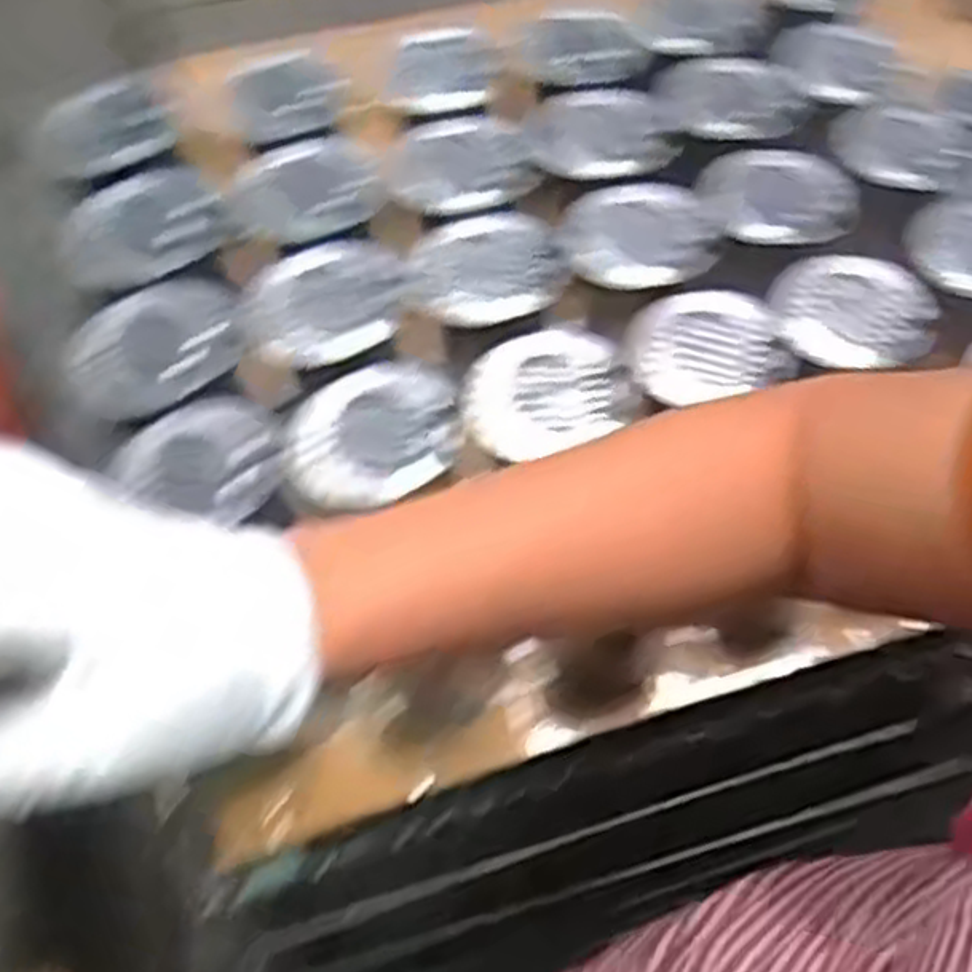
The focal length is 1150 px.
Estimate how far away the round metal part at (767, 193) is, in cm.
76.6
